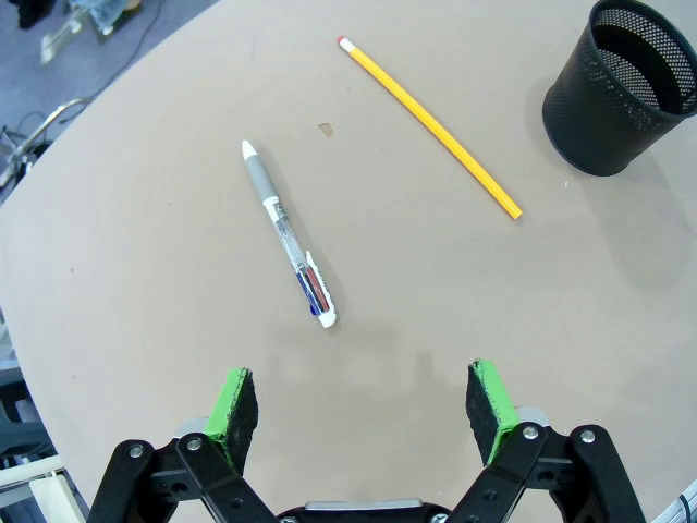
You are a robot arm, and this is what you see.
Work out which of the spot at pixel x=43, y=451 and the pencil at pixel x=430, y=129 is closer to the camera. the pencil at pixel x=430, y=129
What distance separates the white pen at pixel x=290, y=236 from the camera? about 25.9 centimeters
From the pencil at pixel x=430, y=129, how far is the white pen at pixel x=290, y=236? about 12.0 centimeters
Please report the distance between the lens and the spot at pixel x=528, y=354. about 23.2 centimeters
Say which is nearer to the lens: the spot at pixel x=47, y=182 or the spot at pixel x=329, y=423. the spot at pixel x=329, y=423
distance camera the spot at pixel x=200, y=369 about 26.2 centimeters
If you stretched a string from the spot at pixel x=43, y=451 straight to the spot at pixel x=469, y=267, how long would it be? about 137.5 centimeters
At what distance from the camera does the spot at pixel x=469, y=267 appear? about 24.4 centimeters
